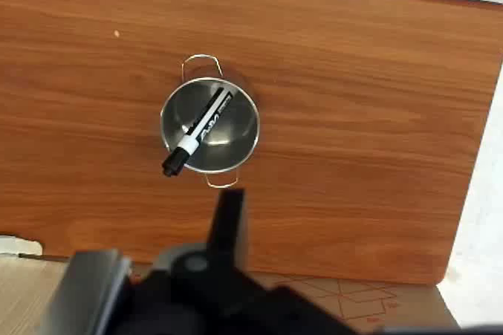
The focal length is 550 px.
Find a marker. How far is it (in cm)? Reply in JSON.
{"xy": [203, 125], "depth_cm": 49.6}
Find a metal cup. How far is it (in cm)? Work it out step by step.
Pixel: (234, 136)
Opposite edges: (168, 98), (256, 144)
Span in the image = sqrt((256 - 168)**2 + (144 - 98)**2) = 99 px
Actual span ~ 9.8 cm
Depth = focal length * actual span / span in the image = 550 * 9.8 / 99 = 54.4 cm
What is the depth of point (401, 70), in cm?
57.5
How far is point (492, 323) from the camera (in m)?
1.600
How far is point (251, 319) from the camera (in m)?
0.090
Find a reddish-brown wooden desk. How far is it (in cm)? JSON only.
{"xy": [360, 119], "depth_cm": 59.1}
